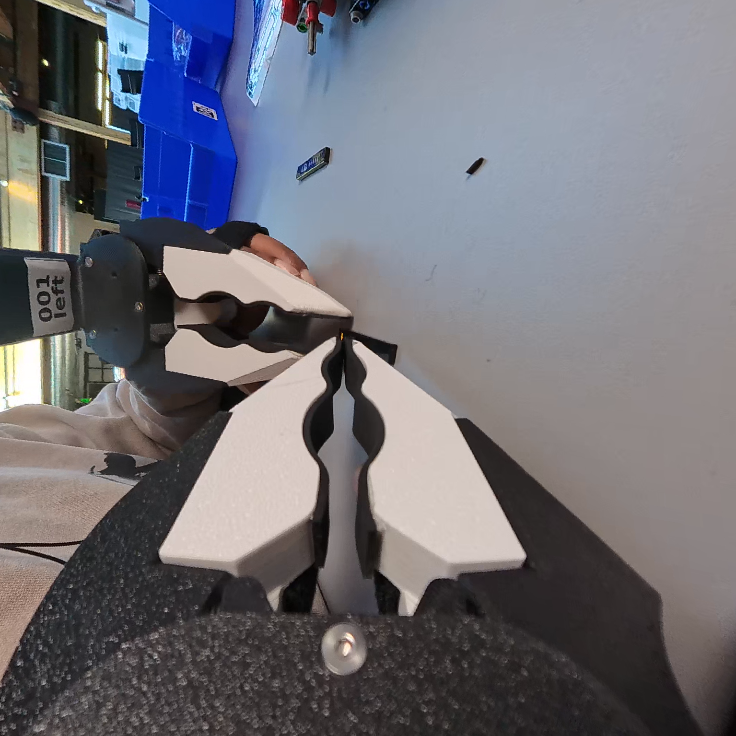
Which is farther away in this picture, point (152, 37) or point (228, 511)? Point (152, 37)
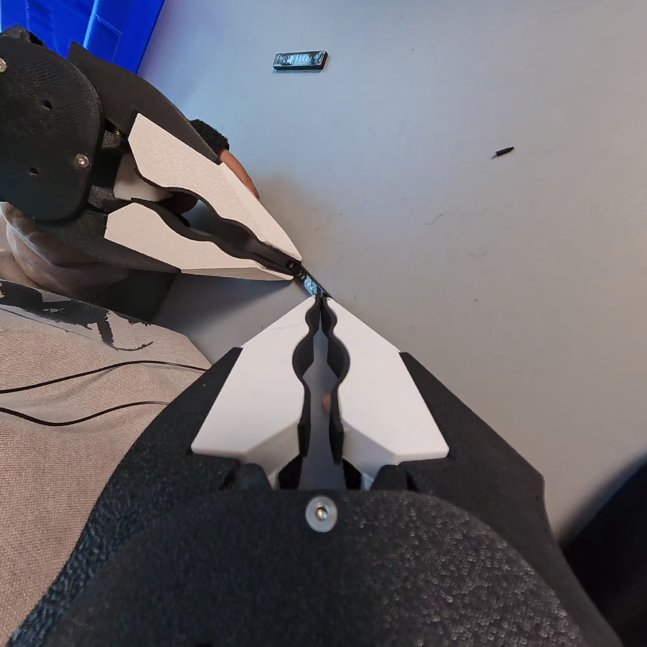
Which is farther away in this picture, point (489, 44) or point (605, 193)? Point (489, 44)
